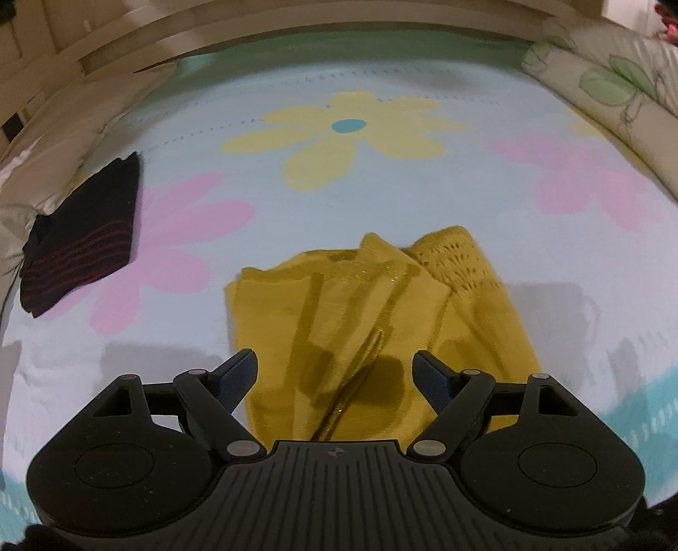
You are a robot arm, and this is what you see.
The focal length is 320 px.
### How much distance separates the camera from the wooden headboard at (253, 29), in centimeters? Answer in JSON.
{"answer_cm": 64.1}

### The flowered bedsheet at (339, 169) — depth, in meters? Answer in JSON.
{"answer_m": 0.338}

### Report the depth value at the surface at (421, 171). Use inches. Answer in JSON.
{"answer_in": 13.0}

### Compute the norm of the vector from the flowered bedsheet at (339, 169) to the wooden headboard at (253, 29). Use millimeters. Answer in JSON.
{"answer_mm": 701}

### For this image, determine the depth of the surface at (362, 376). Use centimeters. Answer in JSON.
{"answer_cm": 18.2}

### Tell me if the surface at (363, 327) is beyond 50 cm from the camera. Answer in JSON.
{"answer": false}

